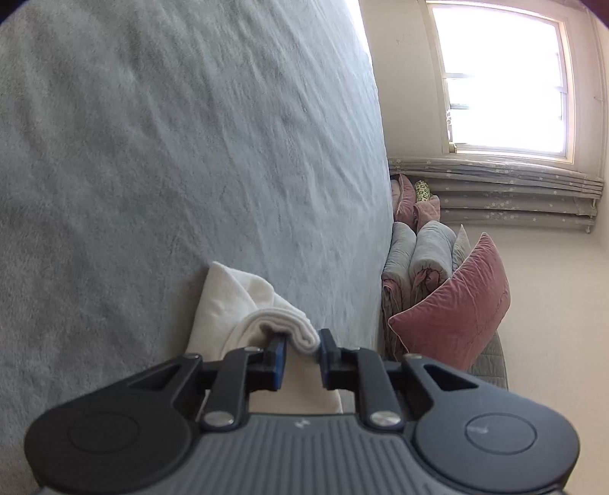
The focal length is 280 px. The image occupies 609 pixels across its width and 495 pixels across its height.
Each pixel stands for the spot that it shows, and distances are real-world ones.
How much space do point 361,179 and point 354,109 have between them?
0.542 feet

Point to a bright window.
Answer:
(502, 76)

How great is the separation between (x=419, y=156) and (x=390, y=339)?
66.77 inches

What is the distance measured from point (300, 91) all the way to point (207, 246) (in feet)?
0.709

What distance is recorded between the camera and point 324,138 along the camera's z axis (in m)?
0.348

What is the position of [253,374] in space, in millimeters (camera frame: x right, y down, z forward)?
(-17, 38, 96)

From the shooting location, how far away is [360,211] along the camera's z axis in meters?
0.588

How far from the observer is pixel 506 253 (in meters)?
1.900

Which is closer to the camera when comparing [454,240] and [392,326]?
[392,326]

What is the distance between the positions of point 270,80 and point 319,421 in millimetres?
248

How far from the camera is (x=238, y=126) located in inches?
6.83

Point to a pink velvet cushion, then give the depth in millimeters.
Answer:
[457,312], 859 millimeters

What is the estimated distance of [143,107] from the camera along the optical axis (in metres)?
0.099

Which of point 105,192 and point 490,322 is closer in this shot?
point 105,192

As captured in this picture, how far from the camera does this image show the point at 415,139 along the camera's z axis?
203.4cm

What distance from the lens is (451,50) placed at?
1.556 m

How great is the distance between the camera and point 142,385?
0.072 meters

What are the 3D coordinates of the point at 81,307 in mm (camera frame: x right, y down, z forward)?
(-81, 14, 81)

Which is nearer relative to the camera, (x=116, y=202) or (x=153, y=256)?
(x=116, y=202)
